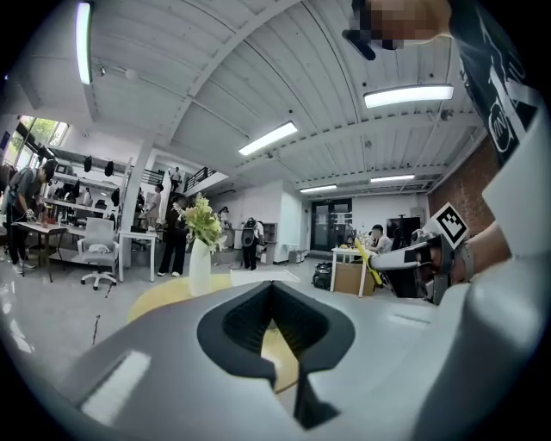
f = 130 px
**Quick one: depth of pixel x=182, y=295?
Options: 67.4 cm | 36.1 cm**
36.1 cm

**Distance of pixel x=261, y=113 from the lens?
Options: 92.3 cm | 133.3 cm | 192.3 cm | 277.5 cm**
192.3 cm

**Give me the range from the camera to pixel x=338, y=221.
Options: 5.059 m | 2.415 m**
5.059 m

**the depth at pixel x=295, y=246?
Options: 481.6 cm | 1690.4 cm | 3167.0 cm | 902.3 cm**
481.6 cm

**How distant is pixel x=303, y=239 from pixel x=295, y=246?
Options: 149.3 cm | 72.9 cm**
72.9 cm

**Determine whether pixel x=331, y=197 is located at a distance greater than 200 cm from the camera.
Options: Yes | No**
Yes

